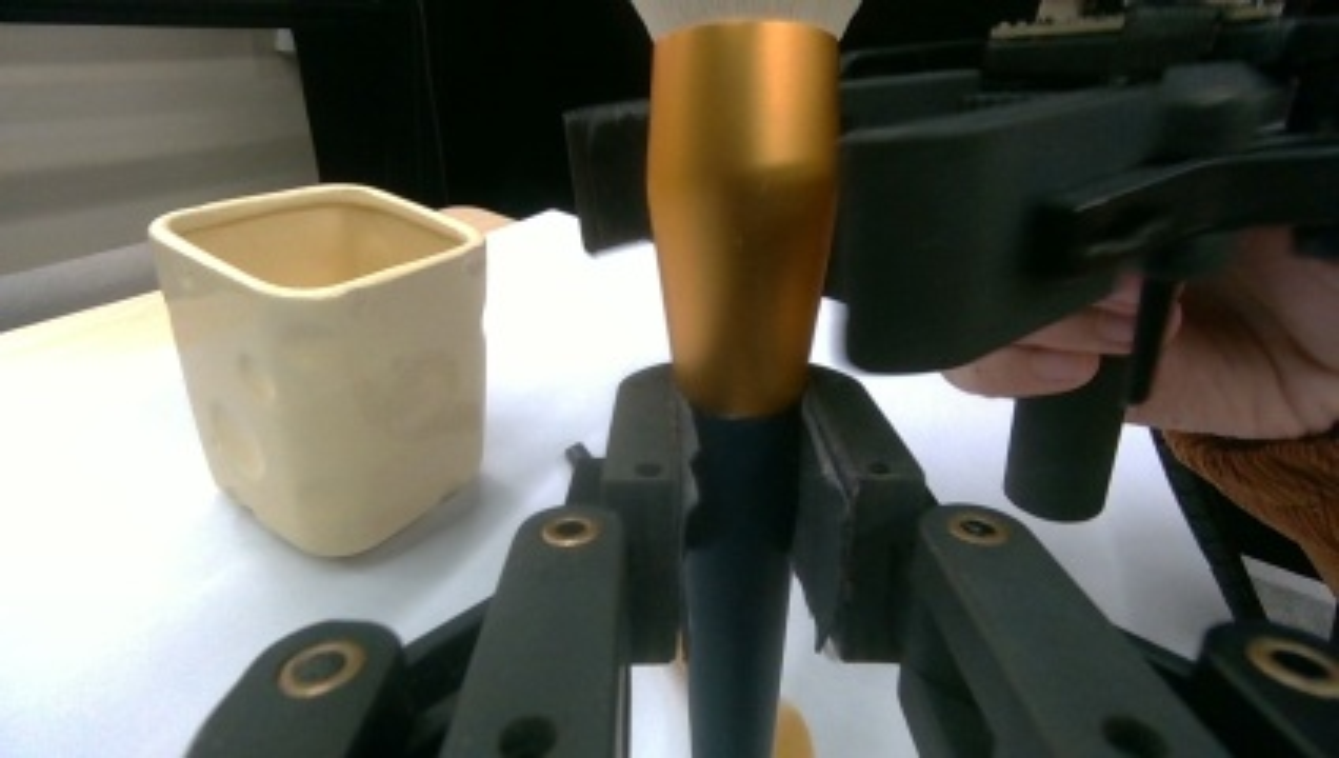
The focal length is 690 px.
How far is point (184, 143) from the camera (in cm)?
134.2
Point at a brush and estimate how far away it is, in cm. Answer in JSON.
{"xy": [740, 156], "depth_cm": 6.6}
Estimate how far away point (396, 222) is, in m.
0.260
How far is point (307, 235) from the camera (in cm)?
25.7
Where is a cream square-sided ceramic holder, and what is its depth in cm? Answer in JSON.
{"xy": [307, 412], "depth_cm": 20.6}
